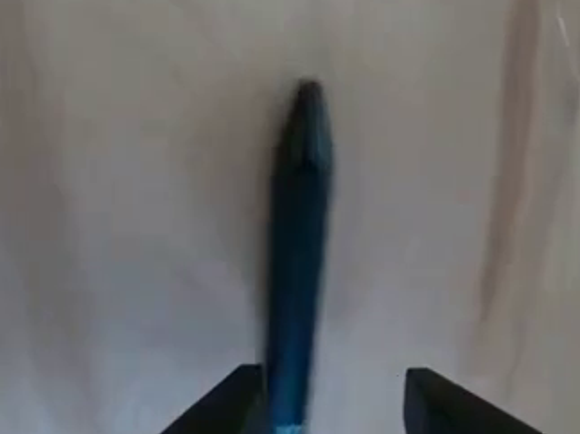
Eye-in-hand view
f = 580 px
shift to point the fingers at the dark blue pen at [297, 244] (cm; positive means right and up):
-1, 3
